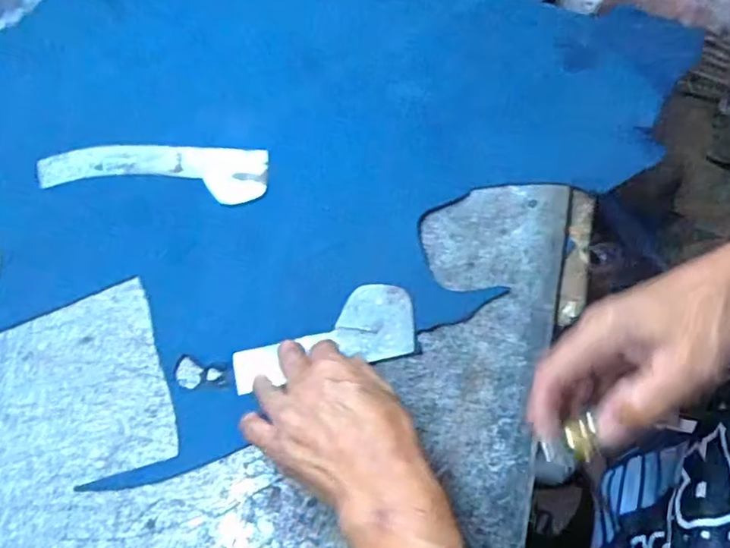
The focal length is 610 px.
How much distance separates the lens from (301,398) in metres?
0.368

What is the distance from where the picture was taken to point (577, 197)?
510 millimetres

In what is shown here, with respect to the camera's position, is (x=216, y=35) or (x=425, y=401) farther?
(x=216, y=35)

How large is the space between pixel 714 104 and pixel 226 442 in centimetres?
167.7

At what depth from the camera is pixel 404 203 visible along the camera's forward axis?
0.523 metres

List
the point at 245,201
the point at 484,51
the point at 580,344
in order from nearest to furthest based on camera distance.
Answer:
the point at 580,344
the point at 245,201
the point at 484,51

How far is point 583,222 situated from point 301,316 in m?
0.245

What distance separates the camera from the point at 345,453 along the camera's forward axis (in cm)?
34.0

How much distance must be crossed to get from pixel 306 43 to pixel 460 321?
33.0 cm

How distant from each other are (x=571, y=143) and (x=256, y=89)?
0.983 ft

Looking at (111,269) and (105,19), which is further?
(105,19)

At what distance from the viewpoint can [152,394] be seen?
1.512 feet

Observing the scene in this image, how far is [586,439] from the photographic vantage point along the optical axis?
13.15 inches

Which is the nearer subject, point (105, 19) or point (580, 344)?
point (580, 344)

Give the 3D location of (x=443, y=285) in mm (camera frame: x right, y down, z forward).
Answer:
(63, 9, 485)

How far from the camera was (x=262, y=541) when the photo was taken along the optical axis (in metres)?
0.409

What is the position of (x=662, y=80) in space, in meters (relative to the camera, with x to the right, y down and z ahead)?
(0.258, -0.168, 0.525)

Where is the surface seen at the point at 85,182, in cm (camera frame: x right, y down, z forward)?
(-25.5, -8.3, 55.3)

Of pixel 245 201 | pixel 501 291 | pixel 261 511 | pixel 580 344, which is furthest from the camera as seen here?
pixel 245 201

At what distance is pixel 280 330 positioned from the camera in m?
0.474

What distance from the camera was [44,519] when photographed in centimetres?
42.4

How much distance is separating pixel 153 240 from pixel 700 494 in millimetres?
438

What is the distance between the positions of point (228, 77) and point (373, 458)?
1.392ft
